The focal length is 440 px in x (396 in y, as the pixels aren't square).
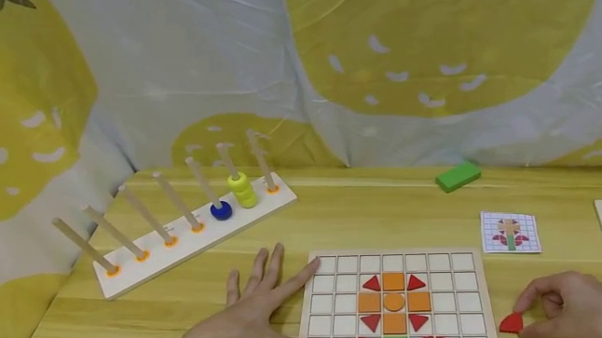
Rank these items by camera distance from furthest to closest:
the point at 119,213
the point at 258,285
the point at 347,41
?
the point at 119,213 → the point at 258,285 → the point at 347,41

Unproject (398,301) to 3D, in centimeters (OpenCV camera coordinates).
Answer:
(11.7, 17.6, 50.8)

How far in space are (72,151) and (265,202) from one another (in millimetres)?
280

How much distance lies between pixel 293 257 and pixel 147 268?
19.9 cm

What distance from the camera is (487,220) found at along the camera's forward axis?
0.57 meters

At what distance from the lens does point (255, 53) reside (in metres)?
0.54

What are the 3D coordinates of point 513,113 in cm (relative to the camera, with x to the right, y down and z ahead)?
(27.7, -8.1, 55.0)

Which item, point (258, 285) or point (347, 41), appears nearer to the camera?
point (347, 41)

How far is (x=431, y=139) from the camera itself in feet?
2.06

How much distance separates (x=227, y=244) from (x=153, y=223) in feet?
0.33

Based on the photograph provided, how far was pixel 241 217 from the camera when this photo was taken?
0.65 meters

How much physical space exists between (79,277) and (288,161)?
0.34 m

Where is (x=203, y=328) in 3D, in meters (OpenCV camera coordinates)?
(-0.098, 0.180, 0.454)

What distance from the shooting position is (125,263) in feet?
2.05

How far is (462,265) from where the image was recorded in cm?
53.1

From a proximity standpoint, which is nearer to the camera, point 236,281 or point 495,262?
point 495,262

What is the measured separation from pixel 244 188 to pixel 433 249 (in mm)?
276

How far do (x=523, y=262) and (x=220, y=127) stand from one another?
461mm

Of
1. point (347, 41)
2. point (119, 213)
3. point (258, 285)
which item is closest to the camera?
point (347, 41)

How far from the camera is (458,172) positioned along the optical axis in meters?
0.62

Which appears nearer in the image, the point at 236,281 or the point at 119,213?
the point at 236,281

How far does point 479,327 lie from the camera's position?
0.47m

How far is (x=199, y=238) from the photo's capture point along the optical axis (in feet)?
2.10
